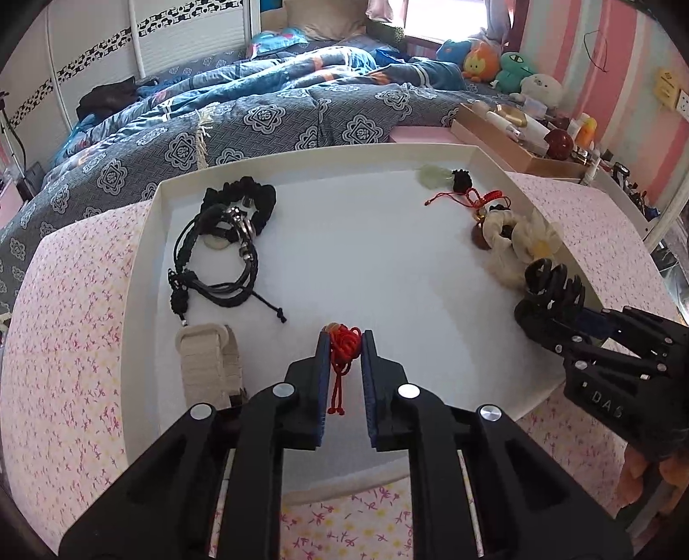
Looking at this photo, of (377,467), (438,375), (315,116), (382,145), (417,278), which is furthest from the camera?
(315,116)

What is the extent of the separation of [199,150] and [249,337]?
0.435m

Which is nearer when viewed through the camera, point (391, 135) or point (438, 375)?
point (438, 375)

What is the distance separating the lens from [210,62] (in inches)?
50.83

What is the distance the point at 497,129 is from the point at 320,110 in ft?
1.155

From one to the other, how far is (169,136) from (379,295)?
503mm

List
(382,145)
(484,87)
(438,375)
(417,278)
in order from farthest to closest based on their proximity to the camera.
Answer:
1. (484,87)
2. (382,145)
3. (417,278)
4. (438,375)

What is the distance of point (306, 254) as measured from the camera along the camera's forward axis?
0.188 metres

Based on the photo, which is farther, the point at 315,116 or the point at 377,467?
the point at 315,116

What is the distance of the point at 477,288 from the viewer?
0.591ft

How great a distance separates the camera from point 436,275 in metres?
0.185

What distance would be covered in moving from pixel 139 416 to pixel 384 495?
138 millimetres

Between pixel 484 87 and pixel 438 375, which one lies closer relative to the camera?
pixel 438 375

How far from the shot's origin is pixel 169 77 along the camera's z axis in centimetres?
122.3

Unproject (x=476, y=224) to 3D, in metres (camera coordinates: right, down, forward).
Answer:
(0.113, -0.047, 0.208)

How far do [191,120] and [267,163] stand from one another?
39.3 cm

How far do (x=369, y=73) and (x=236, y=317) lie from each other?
812 millimetres

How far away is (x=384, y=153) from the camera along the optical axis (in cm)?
23.2

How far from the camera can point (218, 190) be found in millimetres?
204

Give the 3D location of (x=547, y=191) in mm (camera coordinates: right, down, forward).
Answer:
(275, -118, 271)

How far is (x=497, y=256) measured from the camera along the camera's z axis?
18.0 cm

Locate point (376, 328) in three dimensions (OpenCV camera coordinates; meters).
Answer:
(0.020, 0.030, 0.160)

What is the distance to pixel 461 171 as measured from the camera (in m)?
0.232
